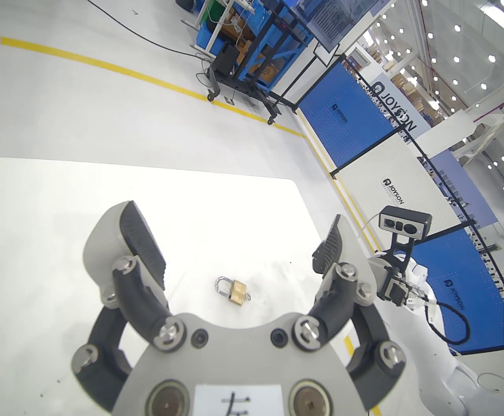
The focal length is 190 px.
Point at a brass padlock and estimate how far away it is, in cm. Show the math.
Pixel: (237, 295)
Opposite edges: (228, 299), (237, 281)
Size in the image = √((237 − 228)² + (299 − 281)²) = 20 px
True size ≈ 4.3 cm
Depth = focal length × true size / size in the image = 190 × 4.3 / 20 = 40.9 cm
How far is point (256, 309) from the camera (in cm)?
43.0
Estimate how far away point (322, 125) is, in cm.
299.1
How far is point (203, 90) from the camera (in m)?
1.932
